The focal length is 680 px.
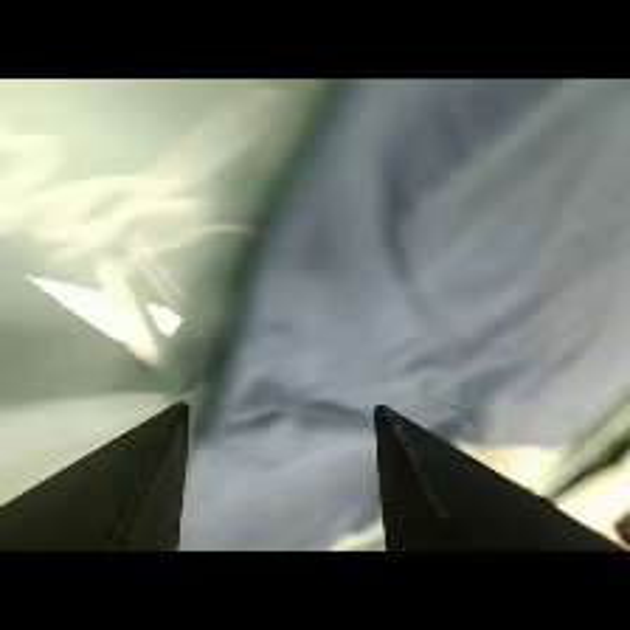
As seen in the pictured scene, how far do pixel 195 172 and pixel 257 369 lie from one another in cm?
8.1

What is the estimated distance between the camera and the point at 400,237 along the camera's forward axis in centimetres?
20.0

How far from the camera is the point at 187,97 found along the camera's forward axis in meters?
0.122

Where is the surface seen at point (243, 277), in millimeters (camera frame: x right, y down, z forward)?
(-13, -12, 168)

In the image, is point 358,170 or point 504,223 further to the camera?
point 504,223

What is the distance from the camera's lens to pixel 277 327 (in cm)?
19.3

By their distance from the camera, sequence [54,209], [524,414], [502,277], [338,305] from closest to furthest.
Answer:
[54,209], [338,305], [502,277], [524,414]

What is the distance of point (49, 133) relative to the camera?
111 millimetres

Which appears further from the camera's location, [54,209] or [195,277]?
[195,277]

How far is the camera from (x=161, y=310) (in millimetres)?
158

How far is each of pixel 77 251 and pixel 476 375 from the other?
239mm

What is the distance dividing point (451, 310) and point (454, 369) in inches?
2.16

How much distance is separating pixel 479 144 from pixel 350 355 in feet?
0.267

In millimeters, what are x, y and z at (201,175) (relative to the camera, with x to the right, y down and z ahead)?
(-19, -30, 137)

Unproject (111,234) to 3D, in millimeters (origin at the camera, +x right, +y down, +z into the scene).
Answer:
(-36, -18, 134)

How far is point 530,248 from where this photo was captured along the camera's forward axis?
0.263 meters

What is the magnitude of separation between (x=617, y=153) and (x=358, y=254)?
0.128 meters

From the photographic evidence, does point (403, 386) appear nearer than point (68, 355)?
No

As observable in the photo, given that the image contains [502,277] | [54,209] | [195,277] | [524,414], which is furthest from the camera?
[524,414]

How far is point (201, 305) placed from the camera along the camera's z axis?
0.165 m

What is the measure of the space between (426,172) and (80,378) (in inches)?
4.12

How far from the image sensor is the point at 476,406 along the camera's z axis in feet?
1.192

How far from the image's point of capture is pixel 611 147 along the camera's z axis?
0.247m
